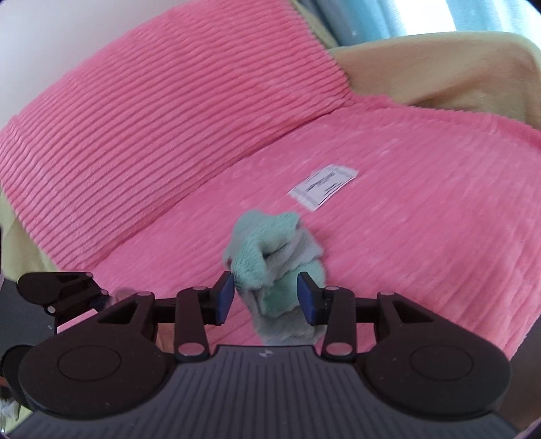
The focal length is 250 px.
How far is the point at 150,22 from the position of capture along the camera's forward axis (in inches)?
16.69

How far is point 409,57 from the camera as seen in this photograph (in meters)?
0.368

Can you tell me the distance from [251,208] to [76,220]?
1.330 ft

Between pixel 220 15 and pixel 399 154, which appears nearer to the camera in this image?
pixel 399 154

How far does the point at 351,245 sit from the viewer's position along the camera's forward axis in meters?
0.237

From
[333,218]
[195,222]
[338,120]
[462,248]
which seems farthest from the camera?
[338,120]

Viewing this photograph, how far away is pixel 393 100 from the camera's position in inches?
18.53

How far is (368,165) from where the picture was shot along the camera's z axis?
32.4cm

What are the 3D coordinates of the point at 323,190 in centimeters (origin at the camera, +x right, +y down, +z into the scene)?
(7.6, -3.7, 32.8)

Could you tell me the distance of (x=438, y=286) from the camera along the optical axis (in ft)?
0.532

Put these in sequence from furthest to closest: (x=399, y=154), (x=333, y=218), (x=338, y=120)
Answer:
(x=338, y=120), (x=399, y=154), (x=333, y=218)

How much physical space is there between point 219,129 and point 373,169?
32.9 centimetres

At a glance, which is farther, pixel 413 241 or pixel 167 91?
pixel 167 91

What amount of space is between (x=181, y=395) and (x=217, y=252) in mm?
289

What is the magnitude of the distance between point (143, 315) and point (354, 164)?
1.109 ft

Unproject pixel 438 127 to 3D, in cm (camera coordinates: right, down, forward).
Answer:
(27.6, -14.6, 31.9)

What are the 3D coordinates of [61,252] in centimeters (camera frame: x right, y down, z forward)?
(-49.0, 8.1, 45.9)

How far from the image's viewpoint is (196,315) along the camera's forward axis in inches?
2.91

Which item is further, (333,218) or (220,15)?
(220,15)

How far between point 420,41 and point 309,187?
36.7 centimetres

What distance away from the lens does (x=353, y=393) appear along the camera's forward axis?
1.67 inches

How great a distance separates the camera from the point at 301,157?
43.6 cm

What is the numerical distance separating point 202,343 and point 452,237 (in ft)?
0.734
